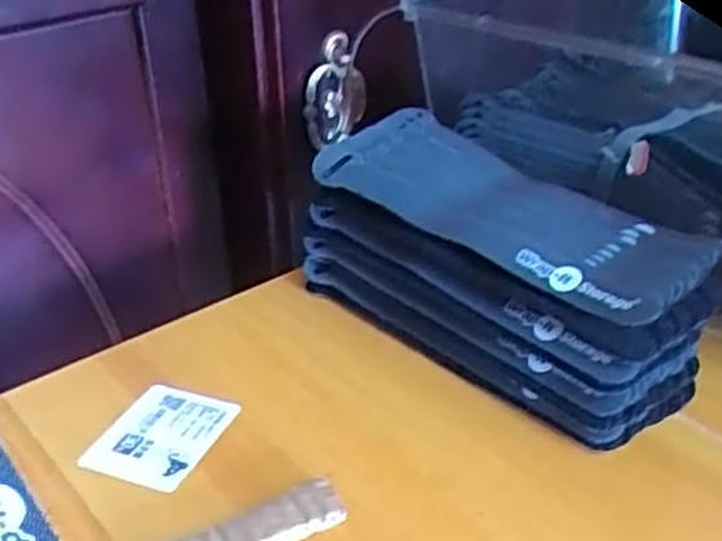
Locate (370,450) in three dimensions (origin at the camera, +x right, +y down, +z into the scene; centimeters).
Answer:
(0.4, 7.9, 36.7)

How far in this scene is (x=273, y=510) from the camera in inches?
12.77

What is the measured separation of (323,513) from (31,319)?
29.3 centimetres

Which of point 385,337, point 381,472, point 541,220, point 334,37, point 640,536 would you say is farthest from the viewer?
point 334,37

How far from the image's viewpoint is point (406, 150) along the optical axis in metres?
0.45

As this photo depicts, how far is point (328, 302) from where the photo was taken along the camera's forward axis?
1.537ft

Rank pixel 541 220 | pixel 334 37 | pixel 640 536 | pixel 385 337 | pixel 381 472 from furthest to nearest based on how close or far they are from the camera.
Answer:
pixel 334 37 > pixel 385 337 > pixel 541 220 > pixel 381 472 > pixel 640 536

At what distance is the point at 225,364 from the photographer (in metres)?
0.43

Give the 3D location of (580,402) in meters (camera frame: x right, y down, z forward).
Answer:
(0.093, 0.056, 0.354)

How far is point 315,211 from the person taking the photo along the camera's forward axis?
455mm

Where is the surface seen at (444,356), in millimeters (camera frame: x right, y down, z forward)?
(42, 43, 417)

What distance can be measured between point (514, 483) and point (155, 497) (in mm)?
148

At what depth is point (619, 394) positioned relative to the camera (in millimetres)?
339

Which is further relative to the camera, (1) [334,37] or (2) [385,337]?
(1) [334,37]

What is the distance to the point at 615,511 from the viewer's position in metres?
0.33

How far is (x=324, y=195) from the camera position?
44.8 cm

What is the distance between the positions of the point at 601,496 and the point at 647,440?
1.64 inches

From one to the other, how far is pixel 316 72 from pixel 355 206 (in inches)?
6.04

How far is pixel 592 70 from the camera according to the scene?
1.610ft

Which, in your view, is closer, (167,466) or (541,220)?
(167,466)

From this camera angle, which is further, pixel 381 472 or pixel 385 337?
pixel 385 337

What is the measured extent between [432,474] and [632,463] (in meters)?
0.08

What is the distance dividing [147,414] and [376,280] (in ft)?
0.44
